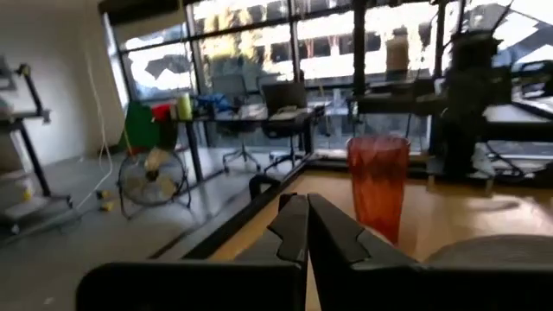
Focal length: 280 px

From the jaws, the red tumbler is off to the right as seen in the photo.
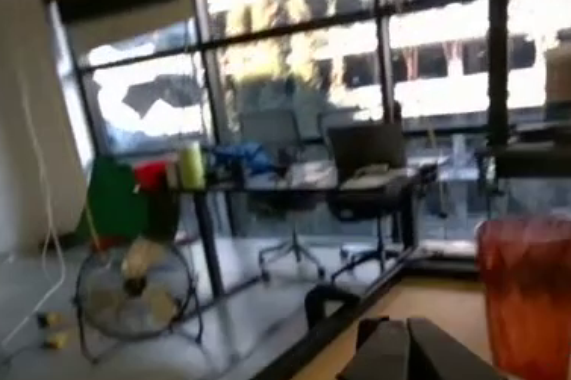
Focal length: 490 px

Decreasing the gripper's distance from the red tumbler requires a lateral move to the right.
